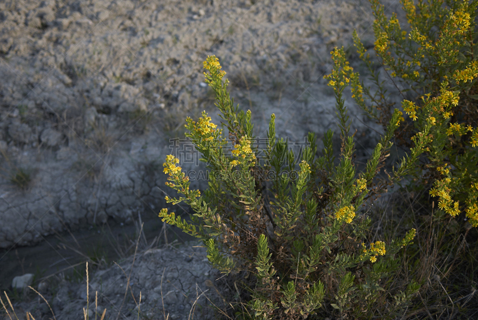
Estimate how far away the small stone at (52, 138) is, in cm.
392.4
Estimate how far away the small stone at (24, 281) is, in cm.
305.1
